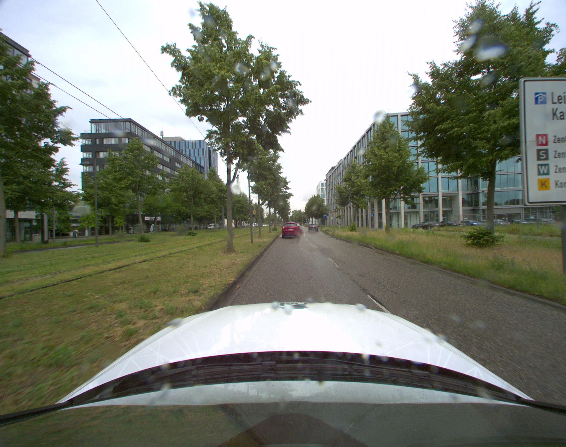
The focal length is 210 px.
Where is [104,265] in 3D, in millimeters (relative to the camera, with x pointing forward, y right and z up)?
(7886, -6811, -1589)

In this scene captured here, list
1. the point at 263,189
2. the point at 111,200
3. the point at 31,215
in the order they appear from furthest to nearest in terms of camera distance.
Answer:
the point at 31,215
the point at 111,200
the point at 263,189

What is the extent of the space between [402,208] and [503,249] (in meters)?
40.2

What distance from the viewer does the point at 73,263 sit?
8.54 metres

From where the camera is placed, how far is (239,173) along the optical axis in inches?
394

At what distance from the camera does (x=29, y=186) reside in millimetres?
20204

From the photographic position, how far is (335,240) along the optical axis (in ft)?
61.5

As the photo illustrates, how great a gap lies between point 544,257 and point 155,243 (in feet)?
76.0

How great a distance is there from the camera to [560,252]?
8.24m

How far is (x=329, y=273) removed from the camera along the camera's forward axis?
6566 mm

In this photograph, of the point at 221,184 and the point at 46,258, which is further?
the point at 221,184

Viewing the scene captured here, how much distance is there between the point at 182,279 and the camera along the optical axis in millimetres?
5216

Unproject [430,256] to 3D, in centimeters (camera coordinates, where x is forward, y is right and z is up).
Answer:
(772, 524, -124)

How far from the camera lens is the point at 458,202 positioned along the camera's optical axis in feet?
148

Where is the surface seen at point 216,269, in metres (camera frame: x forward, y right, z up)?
(6.38, -2.14, -1.42)

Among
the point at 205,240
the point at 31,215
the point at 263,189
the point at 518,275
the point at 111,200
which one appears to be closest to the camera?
the point at 518,275

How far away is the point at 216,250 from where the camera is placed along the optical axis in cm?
1192

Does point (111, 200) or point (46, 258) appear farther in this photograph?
point (111, 200)

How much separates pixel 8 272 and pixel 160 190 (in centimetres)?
1561

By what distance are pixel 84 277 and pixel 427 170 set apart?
72.5ft

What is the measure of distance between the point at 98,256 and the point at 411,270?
13.8 m

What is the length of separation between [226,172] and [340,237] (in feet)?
45.0
